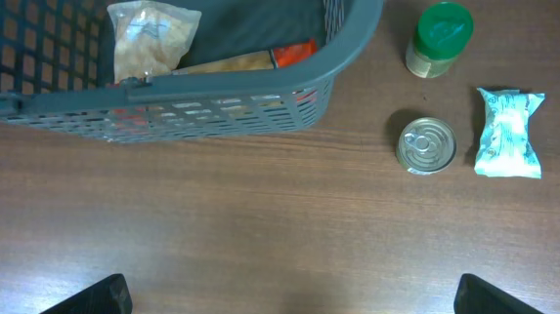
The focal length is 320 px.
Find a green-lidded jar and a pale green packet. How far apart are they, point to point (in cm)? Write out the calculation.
Green-lidded jar: pixel (444, 32), depth ≈ 38.9 cm
Pale green packet: pixel (506, 159), depth ≈ 41.5 cm
Offset across the image ≈ 18.2 cm
Depth offset = 41.5 - 38.9 = 2.6 cm
Straight-line distance = √(offset across the image² + depth offset²) = √(18.2² + 2.6²) = 18.4 cm
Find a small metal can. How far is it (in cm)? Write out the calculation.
Pixel: (426, 146)
Edges: (426, 117), (426, 175)
Apparent size = 175 - 117 = 58 px
Real size ≈ 7.8 cm
Depth = focal length × real size / apparent size = 320 × 7.8 / 58 = 43.0 cm
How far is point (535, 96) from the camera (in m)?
0.426
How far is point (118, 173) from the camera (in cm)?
51.8
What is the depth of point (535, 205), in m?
0.431
